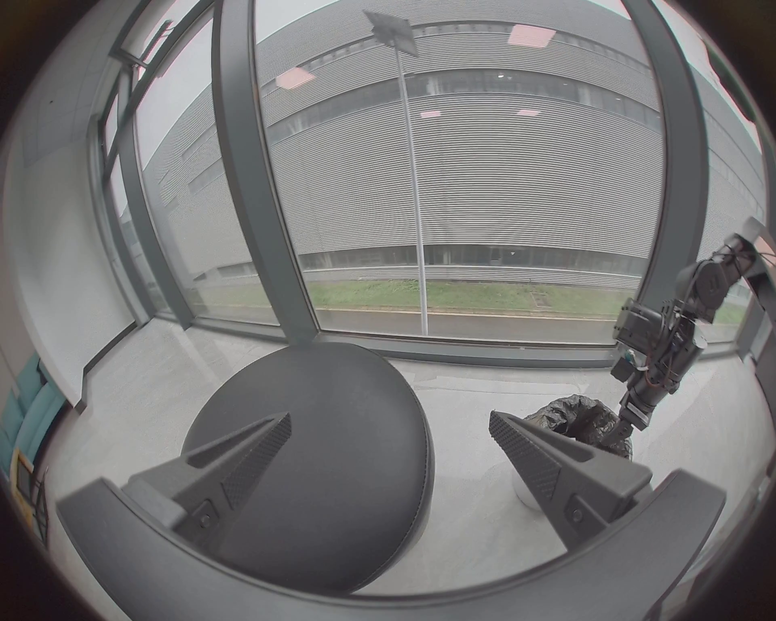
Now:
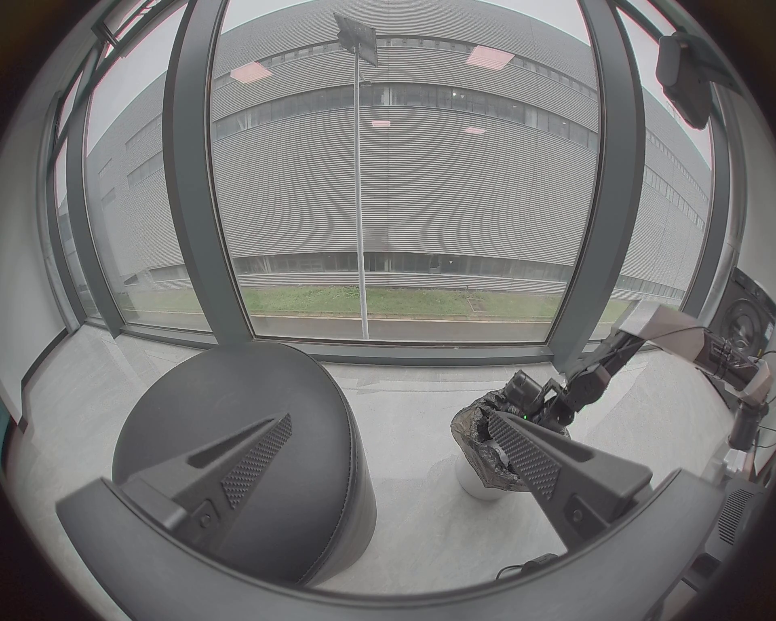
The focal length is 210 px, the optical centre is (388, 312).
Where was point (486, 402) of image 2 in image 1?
[554, 409]
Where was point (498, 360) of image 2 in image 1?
[564, 363]
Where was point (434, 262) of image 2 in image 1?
[495, 254]
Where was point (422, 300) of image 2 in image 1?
[484, 295]
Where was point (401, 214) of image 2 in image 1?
[460, 206]
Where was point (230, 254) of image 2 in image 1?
[295, 251]
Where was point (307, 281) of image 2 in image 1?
[367, 276]
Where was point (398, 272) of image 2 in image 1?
[457, 265]
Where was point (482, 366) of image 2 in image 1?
[545, 366]
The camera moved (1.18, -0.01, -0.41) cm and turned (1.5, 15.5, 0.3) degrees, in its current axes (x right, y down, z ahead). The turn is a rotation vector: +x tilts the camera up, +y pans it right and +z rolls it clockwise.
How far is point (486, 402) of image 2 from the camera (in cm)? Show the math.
In image 1: (554, 409)
Lens distortion: too large to triangulate
Depth by eye ≈ 41.2 cm
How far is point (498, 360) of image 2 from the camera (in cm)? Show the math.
In image 1: (564, 363)
Lens distortion: too large to triangulate
Depth by eye ≈ 80.5 cm
